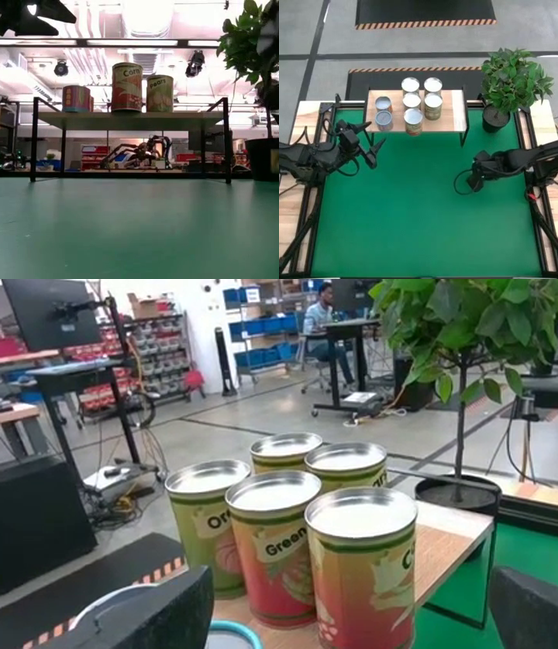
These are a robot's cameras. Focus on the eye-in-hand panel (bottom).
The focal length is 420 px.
Prompt: How far should you strafe to line up with the labelled group close together seen at (362, 579) in centimetres? Answer in a sentence.
Response: I'd say 1.6 centimetres to the right.

Prompt: Give me the range from the camera to the labelled group close together seen at (362, 579). In centimetres, please. Tell me briefly.
Response: 23.4 centimetres, roughly.

